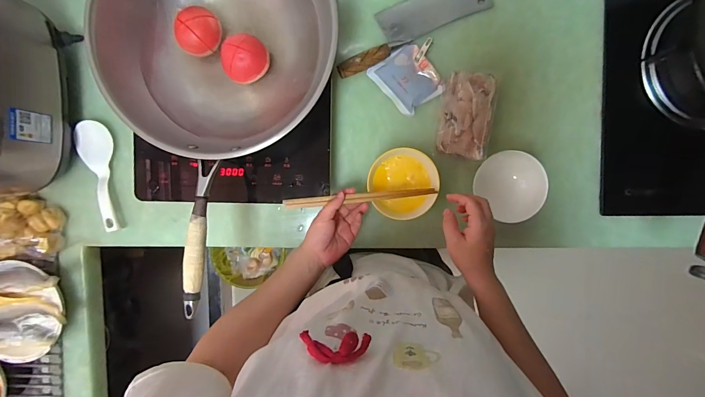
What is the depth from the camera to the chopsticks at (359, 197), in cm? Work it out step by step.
Opposite edges: (282, 204), (437, 191)
Real size across the view: about 24.7 cm
Size in pixels = sqrt((437 - 282)^2 + (204 - 191)^2) = 156 px
Focal length: about 340 px
Depth = focal length * real size / size in pixels = 340 * 24.7 / 156 = 53.8 cm
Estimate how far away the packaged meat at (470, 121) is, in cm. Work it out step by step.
Opposite edges: (474, 72), (459, 156)
Real size across the view: about 14.2 cm
Size in pixels = sqrt((474 - 459)^2 + (156 - 72)^2) = 85 px
Depth = focal length * real size / size in pixels = 340 * 14.2 / 85 = 56.8 cm
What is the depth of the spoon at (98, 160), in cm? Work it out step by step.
Opposite edges: (88, 120), (115, 230)
Real size across the view: about 20.2 cm
Size in pixels = sqrt((115 - 88)^2 + (230 - 120)^2) = 113 px
Depth = focal length * real size / size in pixels = 340 * 20.2 / 113 = 60.8 cm
